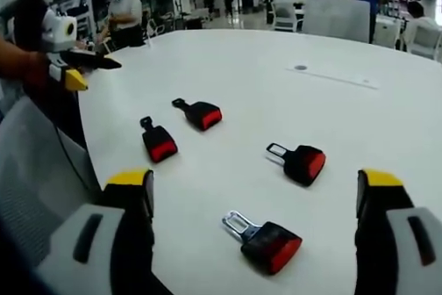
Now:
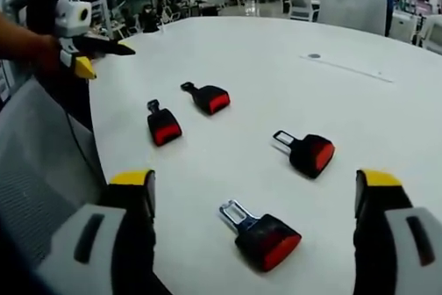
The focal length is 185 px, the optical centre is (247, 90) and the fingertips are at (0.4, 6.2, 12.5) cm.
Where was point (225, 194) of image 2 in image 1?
[226, 206]
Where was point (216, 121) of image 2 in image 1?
[209, 137]
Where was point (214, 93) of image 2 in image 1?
[206, 109]
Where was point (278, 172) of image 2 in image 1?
[273, 182]
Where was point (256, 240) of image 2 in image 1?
[260, 247]
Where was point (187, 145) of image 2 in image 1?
[183, 161]
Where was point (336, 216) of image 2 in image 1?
[332, 221]
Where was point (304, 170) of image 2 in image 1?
[298, 179]
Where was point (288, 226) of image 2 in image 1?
[289, 231]
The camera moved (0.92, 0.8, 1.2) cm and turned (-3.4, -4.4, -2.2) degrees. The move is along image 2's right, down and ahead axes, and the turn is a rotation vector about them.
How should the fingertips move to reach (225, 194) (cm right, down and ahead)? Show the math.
Match in image 1: (226, 206)
Lens distortion: too large to triangulate
Depth ≈ 19.5 cm
Right of the camera ≈ -2.6 cm
Down from the camera ≈ 12.4 cm
Offset = (right, down, depth) − fingertips = (-2.6, 12.4, 19.5) − (0.4, 6.2, 12.5) = (-3.0, 6.2, 7.0) cm
Is that point where the fingertips would close? no
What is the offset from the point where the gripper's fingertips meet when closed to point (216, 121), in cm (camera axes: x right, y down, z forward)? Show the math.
Match in image 1: (209, 137)
Lens distortion: small
With the camera's turn undone = (209, 137) rotated by (3.4, 4.4, 2.2) degrees = (222, 124)
Parallax in x = 222 − 216 = 6 px, too small to triangulate
Depth ≈ 31.7 cm
Right of the camera = (x − centre x) × depth / focal length = (216 − 247) × 31.7 / 185 = -5.3 cm
Down from the camera = (y − centre y) × depth / focal length = (121 − 90) × 31.7 / 185 = 5.3 cm
Offset = (right, down, depth) − fingertips = (-5.3, 5.3, 31.7) − (0.4, 6.2, 12.5) = (-5.7, -0.9, 19.2) cm
Is that point where the fingertips would close? no
